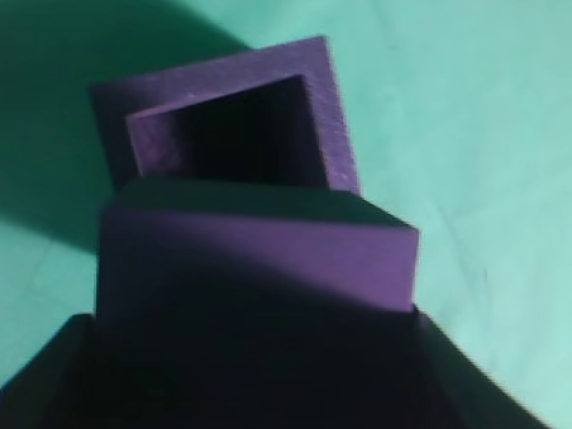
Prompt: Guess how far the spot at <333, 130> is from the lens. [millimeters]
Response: Relative to the camera, the spot at <333, 130> sits at a depth of 217 mm.

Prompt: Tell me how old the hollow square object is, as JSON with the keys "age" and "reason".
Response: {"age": null, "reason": "The photo doesn't show how old the object is."}

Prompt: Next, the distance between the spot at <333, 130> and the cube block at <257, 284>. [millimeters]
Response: The vector from the spot at <333, 130> to the cube block at <257, 284> has a length of 119 mm.

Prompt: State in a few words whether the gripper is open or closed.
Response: Can't tell; the view is blocked.

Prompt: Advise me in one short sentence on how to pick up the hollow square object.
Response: Grip it gently by its outer walls and lift it straight up.

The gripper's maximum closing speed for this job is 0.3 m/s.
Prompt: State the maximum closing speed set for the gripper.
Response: The gripper's maximum closing speed is 0.3 m/s.

